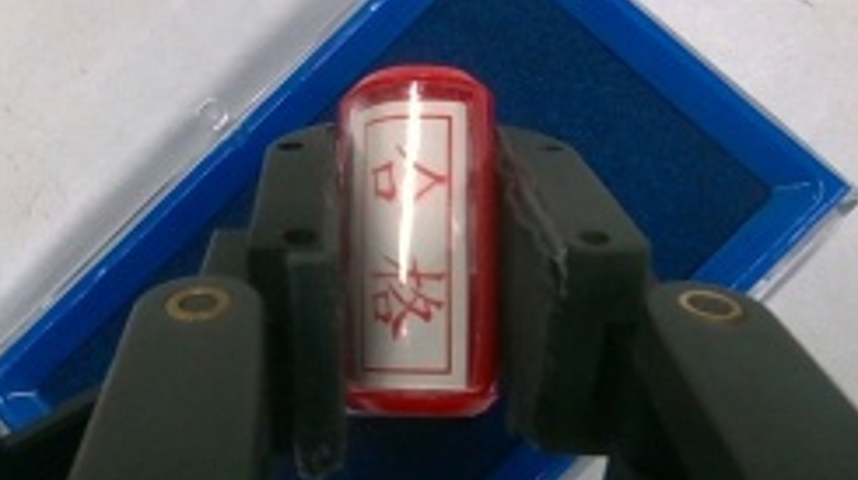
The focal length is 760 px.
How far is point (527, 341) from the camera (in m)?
0.093
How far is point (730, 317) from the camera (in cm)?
7.8
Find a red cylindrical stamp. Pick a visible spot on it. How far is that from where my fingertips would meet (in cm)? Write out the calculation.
Where the fingertips would meet: at (394, 233), depth ≈ 10.8 cm
Red cylindrical stamp: at (414, 145), depth ≈ 10.2 cm
Forward = object depth - fingertip depth = 10.2 - 10.8 = -0.6 cm
Right of the fingertips ≈ 0.3 cm
Down from the fingertips ≈ -1.2 cm
Total distance = √(forward² + right² + down²) = √((-0.6)² + 0.3² + (-1.2)²) = 1.4 cm
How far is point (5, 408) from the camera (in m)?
0.133
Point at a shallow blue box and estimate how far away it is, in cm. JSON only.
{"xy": [499, 5], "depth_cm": 13.6}
